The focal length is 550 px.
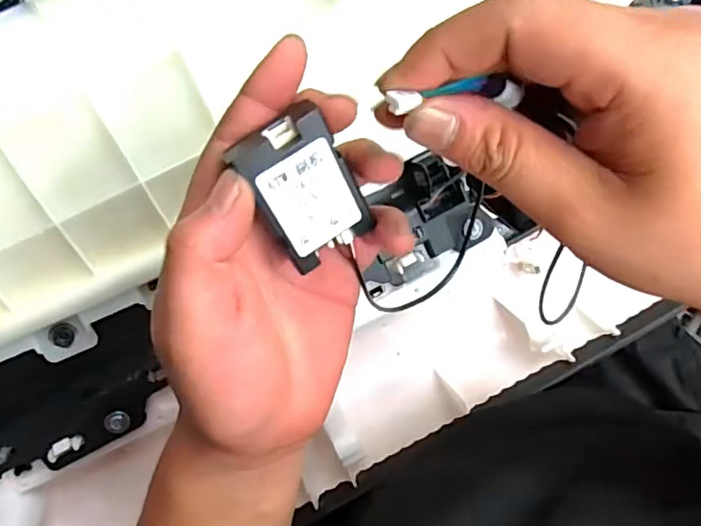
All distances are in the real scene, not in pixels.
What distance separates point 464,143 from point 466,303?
0.762ft

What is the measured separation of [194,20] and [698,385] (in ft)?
1.351

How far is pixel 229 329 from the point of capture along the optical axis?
195mm

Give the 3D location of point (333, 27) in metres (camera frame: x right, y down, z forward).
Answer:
(-0.009, -0.126, 0.295)

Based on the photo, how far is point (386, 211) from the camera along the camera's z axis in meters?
0.226

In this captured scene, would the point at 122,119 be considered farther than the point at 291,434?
Yes

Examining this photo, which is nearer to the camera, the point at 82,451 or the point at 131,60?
the point at 131,60

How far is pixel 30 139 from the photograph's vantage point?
0.897 feet

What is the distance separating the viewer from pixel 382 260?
345 mm

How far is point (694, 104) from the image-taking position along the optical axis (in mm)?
143

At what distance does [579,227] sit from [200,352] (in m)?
0.131

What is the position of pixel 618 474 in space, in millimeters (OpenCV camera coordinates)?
(135, 106, 277)

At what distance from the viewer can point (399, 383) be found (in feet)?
1.232

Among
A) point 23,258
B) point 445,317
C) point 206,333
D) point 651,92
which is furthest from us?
point 445,317

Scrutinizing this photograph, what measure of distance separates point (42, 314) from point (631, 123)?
304 millimetres

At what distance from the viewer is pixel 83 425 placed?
0.330 m

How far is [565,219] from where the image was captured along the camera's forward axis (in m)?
0.171

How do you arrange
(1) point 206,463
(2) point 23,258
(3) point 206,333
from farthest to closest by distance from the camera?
(2) point 23,258, (1) point 206,463, (3) point 206,333

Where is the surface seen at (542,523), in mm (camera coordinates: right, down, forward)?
(86, 116, 244)

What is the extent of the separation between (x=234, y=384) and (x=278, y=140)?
8.9 cm

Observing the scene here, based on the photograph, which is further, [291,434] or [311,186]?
[291,434]

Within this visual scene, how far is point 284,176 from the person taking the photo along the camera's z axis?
20.0 centimetres

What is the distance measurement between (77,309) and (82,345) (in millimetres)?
25
